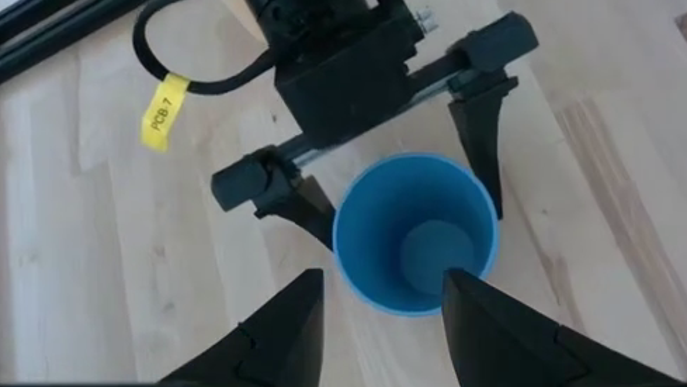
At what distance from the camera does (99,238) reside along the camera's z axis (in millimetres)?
422

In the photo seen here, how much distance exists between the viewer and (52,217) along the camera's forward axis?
1.467ft

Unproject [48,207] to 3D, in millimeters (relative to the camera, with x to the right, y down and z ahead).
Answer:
(-296, 14, 452)

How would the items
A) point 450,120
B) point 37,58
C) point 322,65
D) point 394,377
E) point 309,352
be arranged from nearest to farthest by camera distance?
1. point 309,352
2. point 322,65
3. point 394,377
4. point 450,120
5. point 37,58

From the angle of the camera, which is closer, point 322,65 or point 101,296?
point 322,65

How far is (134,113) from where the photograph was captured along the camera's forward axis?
447mm

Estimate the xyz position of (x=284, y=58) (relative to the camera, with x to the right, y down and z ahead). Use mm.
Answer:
(-28, -64, 218)

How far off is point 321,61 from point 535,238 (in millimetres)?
193

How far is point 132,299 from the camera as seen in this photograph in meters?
0.393

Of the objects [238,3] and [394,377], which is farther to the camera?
[238,3]

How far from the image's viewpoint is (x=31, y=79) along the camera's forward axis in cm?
50.8

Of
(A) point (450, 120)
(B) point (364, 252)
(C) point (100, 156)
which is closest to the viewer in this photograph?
(B) point (364, 252)

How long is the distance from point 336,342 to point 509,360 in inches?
10.66

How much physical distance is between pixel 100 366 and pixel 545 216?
381 mm

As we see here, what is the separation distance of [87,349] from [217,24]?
0.321 meters

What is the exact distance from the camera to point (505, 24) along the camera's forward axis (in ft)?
0.716

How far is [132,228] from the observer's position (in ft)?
1.352

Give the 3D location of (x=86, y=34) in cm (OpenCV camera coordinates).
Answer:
(-27.9, -17.2, 49.6)

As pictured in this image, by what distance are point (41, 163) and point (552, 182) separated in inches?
19.10

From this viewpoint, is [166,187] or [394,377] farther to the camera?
[166,187]

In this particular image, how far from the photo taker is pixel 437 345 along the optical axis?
0.305 m

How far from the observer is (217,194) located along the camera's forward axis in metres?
0.240

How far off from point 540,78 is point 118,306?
1.286 feet
